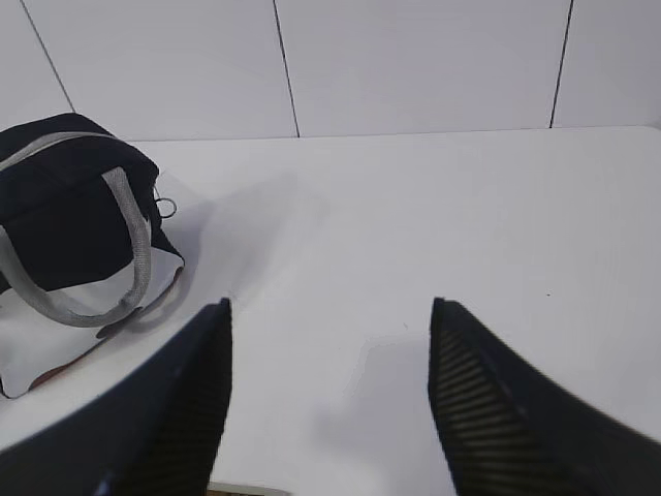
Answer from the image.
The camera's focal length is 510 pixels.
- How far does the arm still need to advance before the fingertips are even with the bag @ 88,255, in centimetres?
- About 33 centimetres.
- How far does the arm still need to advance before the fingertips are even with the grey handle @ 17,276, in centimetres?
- About 29 centimetres.
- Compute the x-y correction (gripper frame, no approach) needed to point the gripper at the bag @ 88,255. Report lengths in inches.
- The in-plane displacement from the gripper axis to the bag @ 88,255 amounts to 9 inches left and 6 inches down.
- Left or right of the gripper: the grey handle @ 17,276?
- Left for the grey handle @ 17,276.
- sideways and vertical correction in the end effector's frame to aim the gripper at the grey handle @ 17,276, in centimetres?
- The gripper should go 26 centimetres left and 14 centimetres down.
